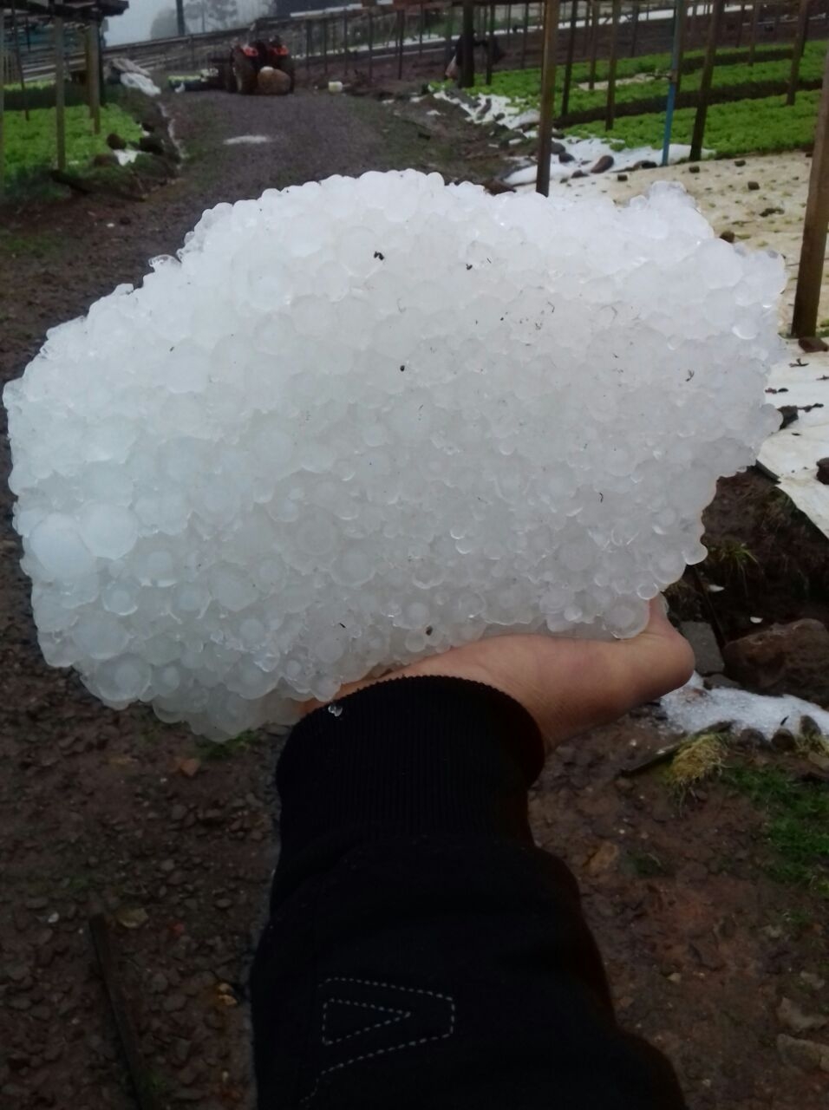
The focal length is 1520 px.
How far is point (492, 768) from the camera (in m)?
0.481
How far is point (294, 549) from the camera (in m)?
0.510
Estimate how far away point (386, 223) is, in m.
0.533
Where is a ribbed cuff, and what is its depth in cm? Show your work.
Pixel: (409, 765)
Edges: (277, 785), (543, 745)
Span in the image = sqrt((543 - 277)^2 + (785 - 745)^2) = 269 px
Real span: about 8.5 cm
Depth = focal length * real span / span in the image = 1520 * 8.5 / 269 = 48.0 cm
